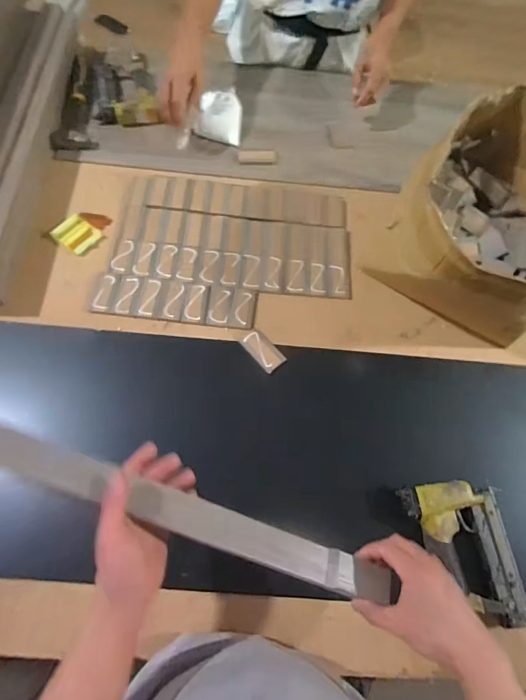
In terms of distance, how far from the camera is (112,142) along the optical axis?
84.4 cm

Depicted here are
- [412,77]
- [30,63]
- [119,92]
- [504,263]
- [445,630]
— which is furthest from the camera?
[412,77]

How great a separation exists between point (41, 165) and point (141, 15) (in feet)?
4.964

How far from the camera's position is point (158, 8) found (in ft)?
5.866

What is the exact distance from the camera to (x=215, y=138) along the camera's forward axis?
85.3cm

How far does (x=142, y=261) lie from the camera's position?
28.86 inches

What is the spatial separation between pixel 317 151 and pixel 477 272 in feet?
1.643

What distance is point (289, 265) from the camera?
0.747m

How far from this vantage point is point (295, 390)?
70.6cm

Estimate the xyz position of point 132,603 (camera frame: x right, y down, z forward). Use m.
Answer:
(-0.129, 0.250, 0.394)

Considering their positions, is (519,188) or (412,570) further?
(519,188)

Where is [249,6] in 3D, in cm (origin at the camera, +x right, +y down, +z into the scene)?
(-3.1, -76.6, 88.8)

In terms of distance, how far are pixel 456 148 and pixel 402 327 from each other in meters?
0.333

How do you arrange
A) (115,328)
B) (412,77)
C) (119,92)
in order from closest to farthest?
1. (115,328)
2. (119,92)
3. (412,77)

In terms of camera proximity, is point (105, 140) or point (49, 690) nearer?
point (49, 690)

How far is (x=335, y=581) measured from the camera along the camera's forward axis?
45.4cm

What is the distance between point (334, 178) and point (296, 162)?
0.293ft

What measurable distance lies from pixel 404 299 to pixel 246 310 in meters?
0.290

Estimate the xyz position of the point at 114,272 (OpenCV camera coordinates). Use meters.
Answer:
(-0.267, -0.139, 0.716)

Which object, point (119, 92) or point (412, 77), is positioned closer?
point (119, 92)

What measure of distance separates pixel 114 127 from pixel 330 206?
1.618ft

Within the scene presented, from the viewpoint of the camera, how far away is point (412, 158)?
2.863 ft

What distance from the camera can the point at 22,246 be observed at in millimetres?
716
